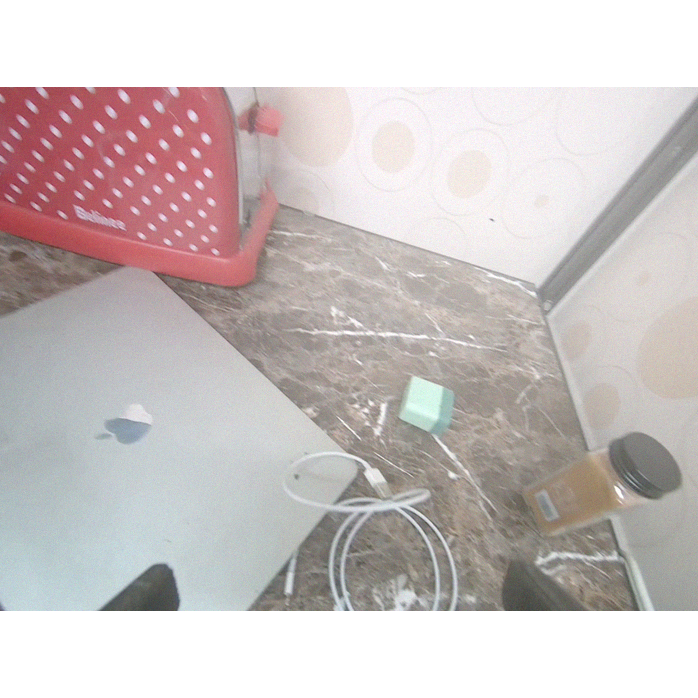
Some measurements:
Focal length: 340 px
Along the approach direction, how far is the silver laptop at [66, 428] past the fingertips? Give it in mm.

146

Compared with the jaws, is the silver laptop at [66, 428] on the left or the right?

left

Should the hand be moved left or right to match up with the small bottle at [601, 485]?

right

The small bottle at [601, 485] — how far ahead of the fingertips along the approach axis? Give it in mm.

131

